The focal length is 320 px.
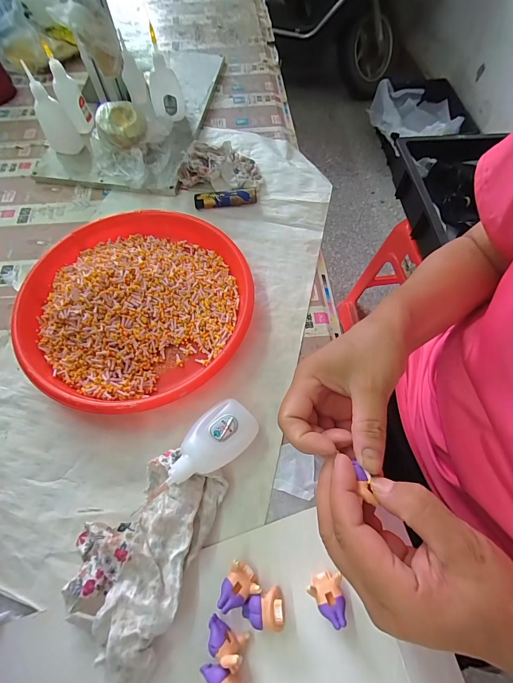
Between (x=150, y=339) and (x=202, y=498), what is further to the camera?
(x=150, y=339)

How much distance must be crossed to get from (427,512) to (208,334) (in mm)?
233

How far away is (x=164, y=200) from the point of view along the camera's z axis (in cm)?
43.1

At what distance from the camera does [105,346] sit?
30.7 centimetres

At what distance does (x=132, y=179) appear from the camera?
41.8 centimetres

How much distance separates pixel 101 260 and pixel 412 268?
2.040ft

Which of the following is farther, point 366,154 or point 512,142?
point 366,154

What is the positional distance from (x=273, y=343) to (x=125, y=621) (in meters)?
0.247

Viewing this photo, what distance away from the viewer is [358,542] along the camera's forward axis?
0.574ft

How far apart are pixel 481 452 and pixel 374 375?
0.463 ft

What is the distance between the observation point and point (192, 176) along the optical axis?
42.0 cm

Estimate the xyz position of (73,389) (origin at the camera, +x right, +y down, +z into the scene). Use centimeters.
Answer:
(-17.0, 4.5, 29.9)

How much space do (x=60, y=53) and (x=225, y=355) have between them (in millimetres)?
643

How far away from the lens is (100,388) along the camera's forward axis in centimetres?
29.1

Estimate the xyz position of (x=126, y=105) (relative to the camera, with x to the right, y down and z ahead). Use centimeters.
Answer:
(-17.0, -30.9, 42.0)

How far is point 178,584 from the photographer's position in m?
0.230

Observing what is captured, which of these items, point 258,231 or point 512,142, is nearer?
point 512,142

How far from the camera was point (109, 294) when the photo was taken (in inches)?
12.51

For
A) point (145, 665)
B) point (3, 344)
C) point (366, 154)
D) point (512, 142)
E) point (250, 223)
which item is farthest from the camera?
point (366, 154)

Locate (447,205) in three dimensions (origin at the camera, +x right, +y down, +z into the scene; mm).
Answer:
(412, -293, 692)

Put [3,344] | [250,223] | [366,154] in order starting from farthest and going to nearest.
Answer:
1. [366,154]
2. [250,223]
3. [3,344]

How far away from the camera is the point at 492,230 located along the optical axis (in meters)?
0.304

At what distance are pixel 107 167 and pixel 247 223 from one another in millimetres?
211
